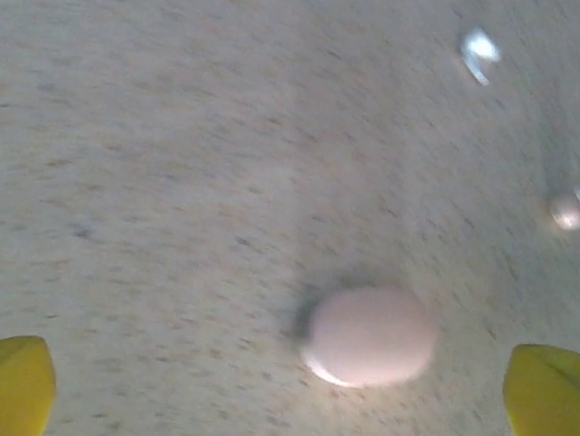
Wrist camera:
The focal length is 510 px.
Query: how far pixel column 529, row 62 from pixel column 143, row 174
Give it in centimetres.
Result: Around 26.3 centimeters.
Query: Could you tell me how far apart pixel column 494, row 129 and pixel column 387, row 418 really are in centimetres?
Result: Roughly 18.0 centimeters in a straight line.
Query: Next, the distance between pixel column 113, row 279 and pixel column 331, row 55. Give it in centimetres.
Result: About 17.0 centimeters, straight-line.
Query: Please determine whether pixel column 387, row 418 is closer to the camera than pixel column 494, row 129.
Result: Yes
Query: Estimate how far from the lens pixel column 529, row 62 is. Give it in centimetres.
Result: 33.8 centimeters.
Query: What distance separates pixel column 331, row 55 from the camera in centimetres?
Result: Roughly 28.9 centimeters.
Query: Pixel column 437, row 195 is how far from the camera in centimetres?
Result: Depth: 28.5 centimeters.
